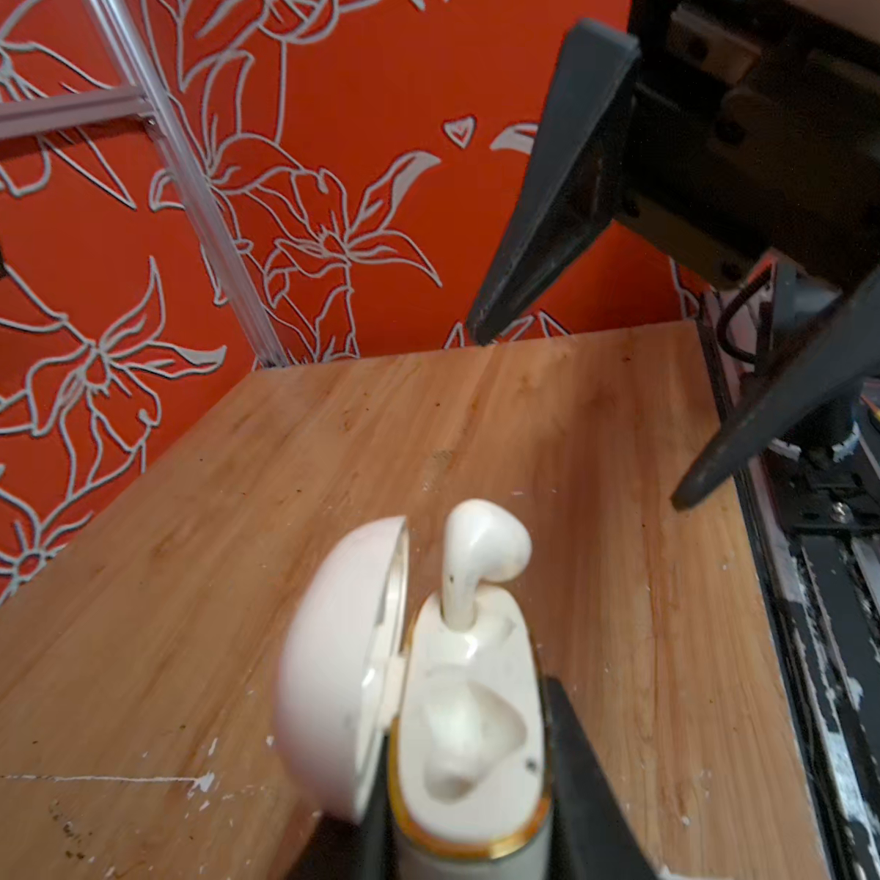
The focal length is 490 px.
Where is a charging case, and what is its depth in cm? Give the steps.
Pixel: (447, 691)
Opposite edges: (275, 698), (541, 698)
Size in the image = 541 - 275 = 266 px
True size ≈ 3.8 cm
Distance from the camera = focal length × true size / size in the image = 490 × 3.8 / 266 = 7.0 cm
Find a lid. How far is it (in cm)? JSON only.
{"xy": [339, 664], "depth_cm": 6.8}
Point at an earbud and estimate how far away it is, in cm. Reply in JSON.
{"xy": [477, 523], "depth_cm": 9.1}
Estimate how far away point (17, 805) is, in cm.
33.2
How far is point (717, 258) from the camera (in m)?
0.170
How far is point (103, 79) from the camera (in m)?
0.667
